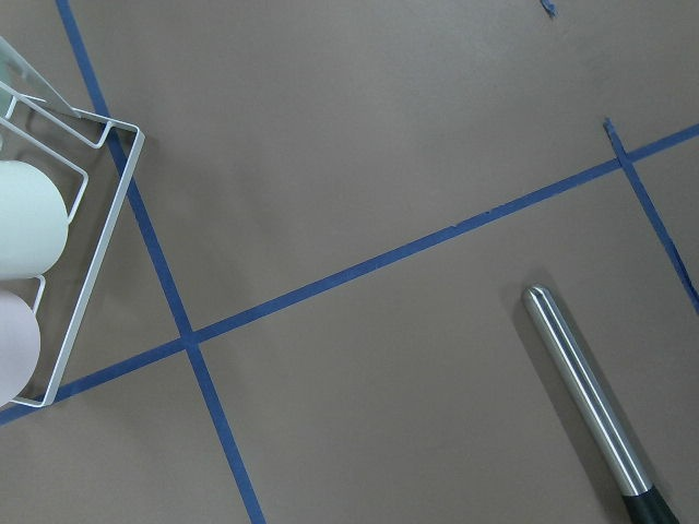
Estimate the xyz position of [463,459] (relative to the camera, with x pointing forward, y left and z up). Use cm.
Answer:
(40.1, -9.0, -15.3)

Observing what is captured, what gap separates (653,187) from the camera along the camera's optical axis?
0.448m

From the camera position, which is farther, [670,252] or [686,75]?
[686,75]

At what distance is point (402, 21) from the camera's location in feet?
1.501

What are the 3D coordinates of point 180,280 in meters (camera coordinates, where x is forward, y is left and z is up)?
(0.408, 0.136, -0.012)

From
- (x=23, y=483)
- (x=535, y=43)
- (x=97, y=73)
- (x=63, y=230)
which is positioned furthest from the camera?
(x=535, y=43)

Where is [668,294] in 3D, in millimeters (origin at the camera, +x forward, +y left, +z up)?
(433, -272, -25)

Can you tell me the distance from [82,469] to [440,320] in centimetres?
29.9

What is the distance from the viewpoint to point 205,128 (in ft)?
1.409

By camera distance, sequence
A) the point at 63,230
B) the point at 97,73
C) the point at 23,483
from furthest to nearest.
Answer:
the point at 97,73, the point at 23,483, the point at 63,230

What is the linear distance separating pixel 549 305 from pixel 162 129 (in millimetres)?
352

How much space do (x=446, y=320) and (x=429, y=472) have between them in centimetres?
11.9

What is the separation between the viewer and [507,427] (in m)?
0.407

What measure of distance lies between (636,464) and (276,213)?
346 mm

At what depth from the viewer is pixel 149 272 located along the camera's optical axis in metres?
0.408

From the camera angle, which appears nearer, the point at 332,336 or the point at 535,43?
the point at 332,336

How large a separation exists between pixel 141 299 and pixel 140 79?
0.189 m

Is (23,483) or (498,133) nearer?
(23,483)

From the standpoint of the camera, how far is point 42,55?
430 millimetres

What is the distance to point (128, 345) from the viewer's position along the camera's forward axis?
0.398 m

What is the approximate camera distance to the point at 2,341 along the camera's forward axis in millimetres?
285

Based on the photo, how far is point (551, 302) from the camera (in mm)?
412

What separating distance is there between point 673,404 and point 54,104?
1.855ft
